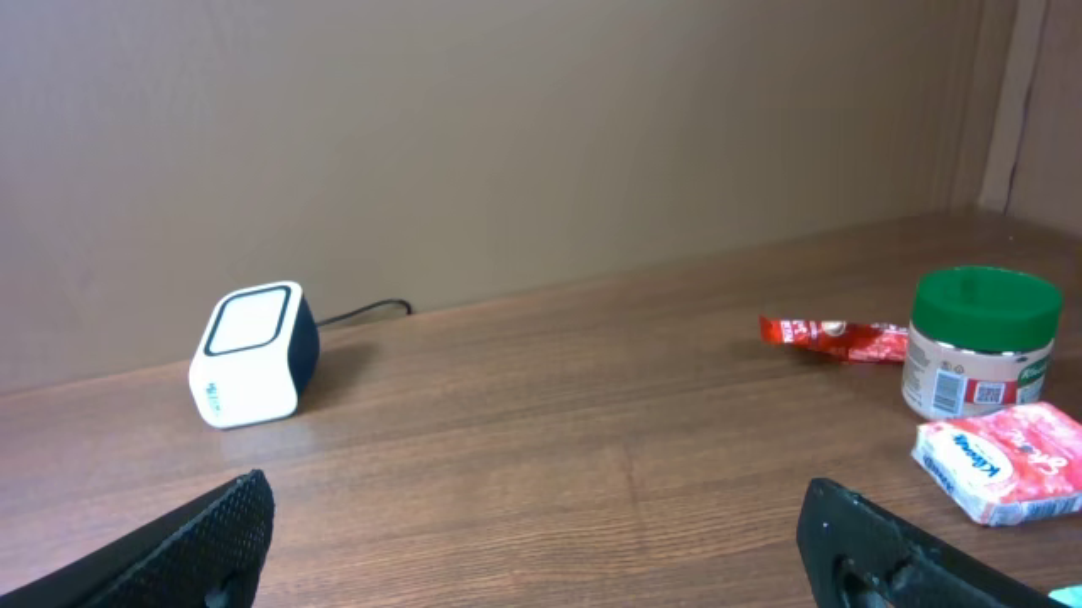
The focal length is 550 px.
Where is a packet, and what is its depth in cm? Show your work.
Position in the image: (1001, 458)
Edge pixels: (991, 414), (1012, 523)
Span in the image = sqrt((1012 - 991)^2 + (523 - 414)^2) = 111 px
True span: about 6.0 cm
Depth = focal length * true span / span in the image = 550 * 6.0 / 111 = 29.7 cm
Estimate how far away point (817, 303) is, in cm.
50.4
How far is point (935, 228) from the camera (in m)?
0.595
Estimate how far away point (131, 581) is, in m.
0.063
